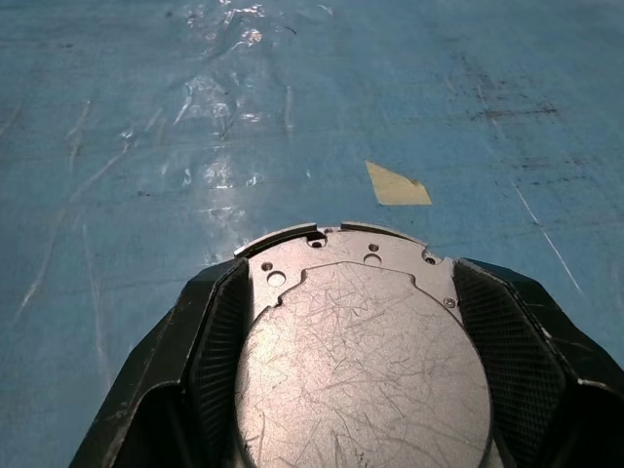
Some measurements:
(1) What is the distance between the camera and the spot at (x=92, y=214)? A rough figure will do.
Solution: 16 cm.
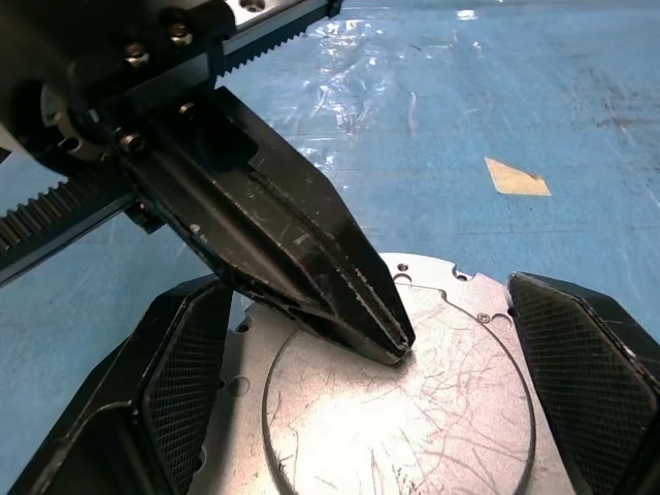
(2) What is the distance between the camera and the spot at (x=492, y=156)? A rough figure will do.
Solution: 20 cm.
